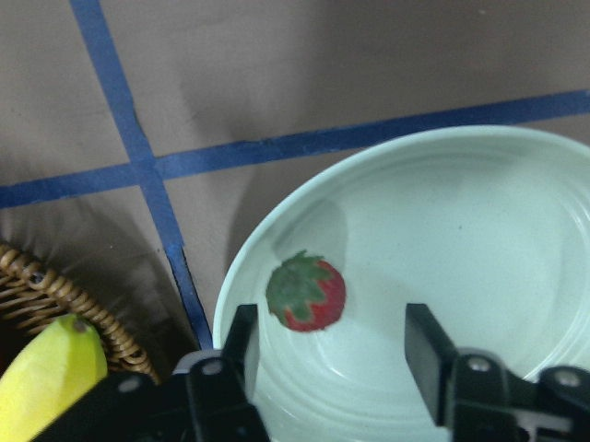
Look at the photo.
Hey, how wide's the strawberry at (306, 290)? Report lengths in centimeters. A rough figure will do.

3

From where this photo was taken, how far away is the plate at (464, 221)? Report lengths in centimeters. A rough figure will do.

18

